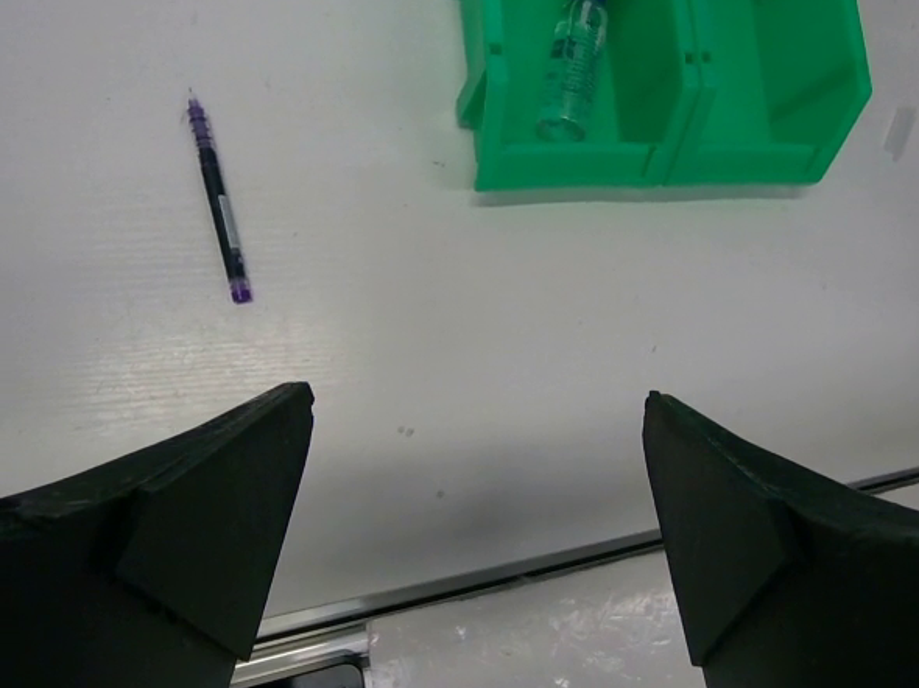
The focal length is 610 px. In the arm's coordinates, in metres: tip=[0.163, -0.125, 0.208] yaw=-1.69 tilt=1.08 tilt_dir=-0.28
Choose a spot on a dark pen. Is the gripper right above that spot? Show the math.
Dark pen: at (220, 203)
Where the gripper would land: (385, 422)
Offset right in the picture ~ -0.093 m
Offset up in the picture ~ 0.115 m
Picture right, in the arm's axes = (cos(yaw), sin(yaw)) = (cos(-1.69), sin(-1.69)) = (-0.119, -0.993)
Picture up, in the arm's axes = (-sin(yaw), cos(yaw)) = (0.993, -0.119)
Move = offset right * picture right + offset up * picture up = -0.093 * (-0.119, -0.993) + 0.115 * (0.993, -0.119) = (0.125, 0.079) m
New position = tip + move = (0.163, -0.125) + (0.125, 0.079) = (0.288, -0.046) m
Distance to move = sqrt(0.125**2 + 0.079**2) = 0.148 m
Lined up (within 0.02 m)? 0.148 >= 0.02, so no
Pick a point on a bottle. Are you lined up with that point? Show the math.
Bottle: at (580, 36)
Where the gripper would land: (385, 422)
Offset right in the picture ~ 0.106 m
Offset up in the picture ~ 0.238 m
Picture right, in the arm's axes = (cos(yaw), sin(yaw)) = (cos(-1.69), sin(-1.69)) = (-0.119, -0.993)
Picture up, in the arm's axes = (-sin(yaw), cos(yaw)) = (0.993, -0.119)
Move = offset right * picture right + offset up * picture up = 0.106 * (-0.119, -0.993) + 0.238 * (0.993, -0.119) = (0.224, -0.134) m
New position = tip + move = (0.163, -0.125) + (0.224, -0.134) = (0.387, -0.259) m
Distance to move = sqrt(0.224**2 + (-0.134)**2) = 0.261 m
Lined up (within 0.02 m)? 0.261 >= 0.02, so no
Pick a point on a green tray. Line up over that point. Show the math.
Green tray: at (735, 67)
Where the gripper would land: (385, 422)
Offset right in the picture ~ 0.236 m
Offset up in the picture ~ 0.255 m
Picture right, in the arm's axes = (cos(yaw), sin(yaw)) = (cos(-1.69), sin(-1.69)) = (-0.119, -0.993)
Picture up, in the arm's axes = (-sin(yaw), cos(yaw)) = (0.993, -0.119)
Move = offset right * picture right + offset up * picture up = 0.236 * (-0.119, -0.993) + 0.255 * (0.993, -0.119) = (0.225, -0.265) m
New position = tip + move = (0.163, -0.125) + (0.225, -0.265) = (0.388, -0.390) m
Distance to move = sqrt(0.225**2 + (-0.265)**2) = 0.348 m
Lined up before moving (within 0.02 m)? 0.348 >= 0.02, so no
